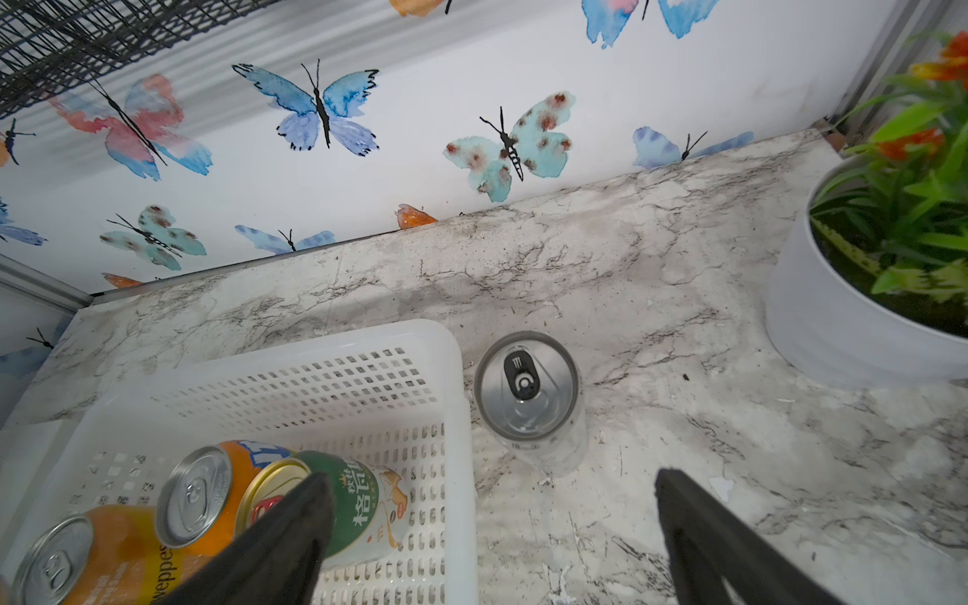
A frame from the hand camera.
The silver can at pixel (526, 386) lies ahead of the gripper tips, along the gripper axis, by 0.072 m.
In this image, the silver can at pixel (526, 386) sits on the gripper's right.
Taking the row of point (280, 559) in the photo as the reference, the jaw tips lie above it.
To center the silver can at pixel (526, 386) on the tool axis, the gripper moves 0.019 m right and 0.024 m down.
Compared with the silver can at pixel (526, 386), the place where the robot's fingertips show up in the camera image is lower.
